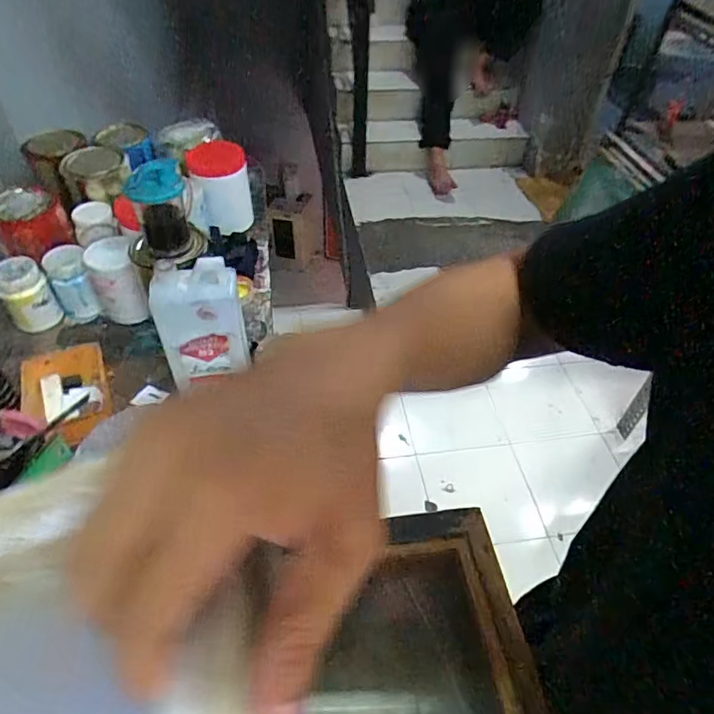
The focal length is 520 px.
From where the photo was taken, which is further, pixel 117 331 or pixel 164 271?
pixel 117 331

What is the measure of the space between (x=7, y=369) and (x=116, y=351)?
5.82 inches

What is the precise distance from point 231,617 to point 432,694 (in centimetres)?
29.4

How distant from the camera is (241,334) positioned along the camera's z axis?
0.635m

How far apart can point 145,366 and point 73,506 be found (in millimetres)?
596

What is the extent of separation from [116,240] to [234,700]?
2.456 ft

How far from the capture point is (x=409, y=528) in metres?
0.457

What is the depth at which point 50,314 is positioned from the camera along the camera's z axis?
803mm

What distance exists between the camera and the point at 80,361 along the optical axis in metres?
0.717

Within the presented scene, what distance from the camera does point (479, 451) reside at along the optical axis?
1615 millimetres

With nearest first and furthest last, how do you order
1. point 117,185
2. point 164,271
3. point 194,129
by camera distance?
1. point 164,271
2. point 117,185
3. point 194,129

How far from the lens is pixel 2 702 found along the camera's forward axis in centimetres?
22.3

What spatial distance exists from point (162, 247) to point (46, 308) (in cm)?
22.9

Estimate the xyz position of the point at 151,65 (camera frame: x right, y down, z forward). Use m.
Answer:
(-0.346, -0.491, 0.872)

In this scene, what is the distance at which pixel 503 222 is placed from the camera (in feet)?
5.292

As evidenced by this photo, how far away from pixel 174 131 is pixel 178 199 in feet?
1.369

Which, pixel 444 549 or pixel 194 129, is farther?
pixel 194 129

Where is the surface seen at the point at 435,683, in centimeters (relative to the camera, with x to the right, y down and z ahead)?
(5.9, 24.4, 38.7)

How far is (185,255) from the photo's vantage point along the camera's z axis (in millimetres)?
733

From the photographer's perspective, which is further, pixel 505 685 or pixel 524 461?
pixel 524 461

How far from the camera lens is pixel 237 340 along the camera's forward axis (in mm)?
634

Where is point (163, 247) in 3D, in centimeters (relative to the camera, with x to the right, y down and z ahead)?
(-27.1, -15.3, 72.6)

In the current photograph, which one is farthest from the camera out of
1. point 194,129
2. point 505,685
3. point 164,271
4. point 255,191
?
point 255,191
